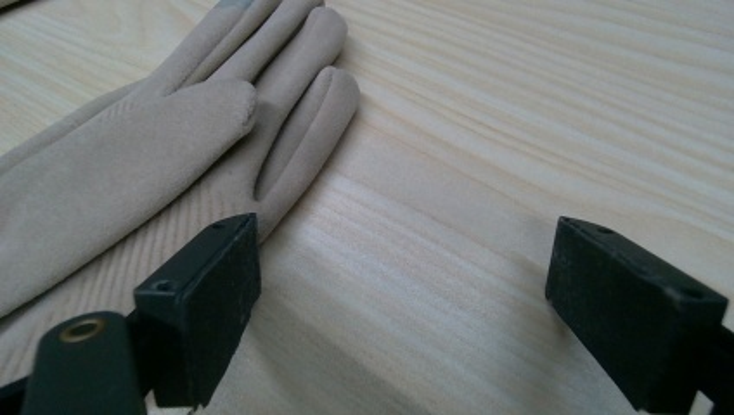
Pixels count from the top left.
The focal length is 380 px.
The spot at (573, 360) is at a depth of 96 millimetres.
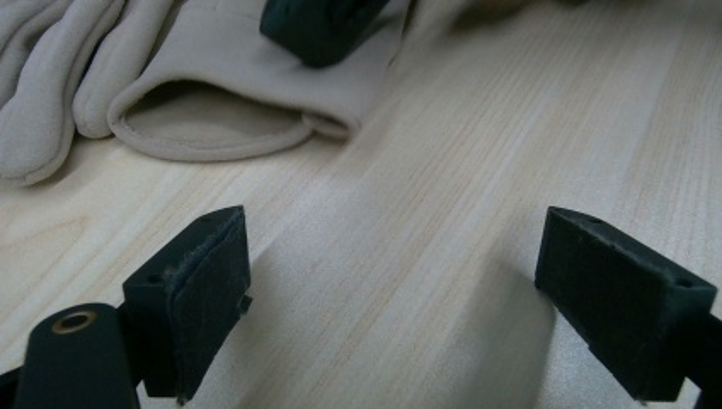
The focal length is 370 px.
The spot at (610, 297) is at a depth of 69 millimetres.
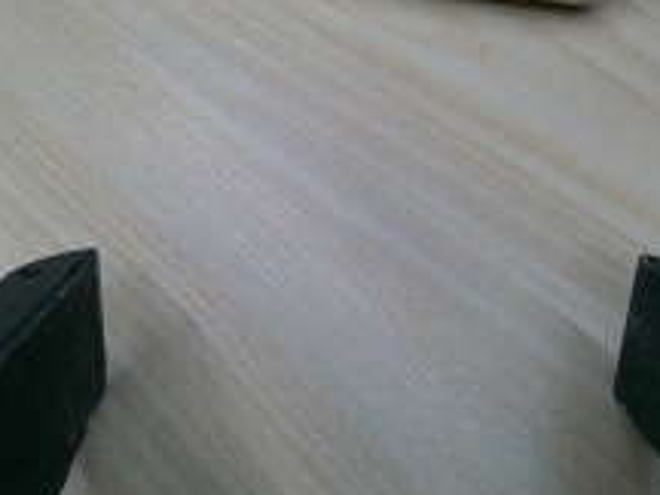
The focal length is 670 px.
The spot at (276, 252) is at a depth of 115 millimetres.
